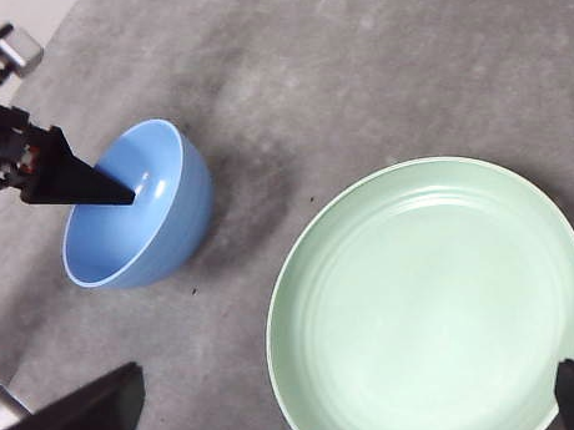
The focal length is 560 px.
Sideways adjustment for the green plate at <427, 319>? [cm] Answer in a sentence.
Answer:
Laterally, the green plate at <427, 319> lies away from the gripper tips by 4.7 cm right.
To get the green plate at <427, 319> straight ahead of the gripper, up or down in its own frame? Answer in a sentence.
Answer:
In the gripper frame, pointing straight at the green plate at <427, 319> requires the gripper to move down.
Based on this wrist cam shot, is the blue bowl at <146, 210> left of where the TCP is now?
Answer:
Yes
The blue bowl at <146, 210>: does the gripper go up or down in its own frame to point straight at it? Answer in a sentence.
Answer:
In the tool frame, pointing straight at the blue bowl at <146, 210> requires the gripper to move down.
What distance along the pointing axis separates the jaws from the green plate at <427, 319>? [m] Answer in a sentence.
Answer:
Measured along the approach axis, the fingertips are short of the green plate at <427, 319> by 0.201 m.
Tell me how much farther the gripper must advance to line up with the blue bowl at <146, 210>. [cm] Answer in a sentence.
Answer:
The forward offset of the blue bowl at <146, 210> from the gripper's fingertips along the approach axis is 36.0 cm.
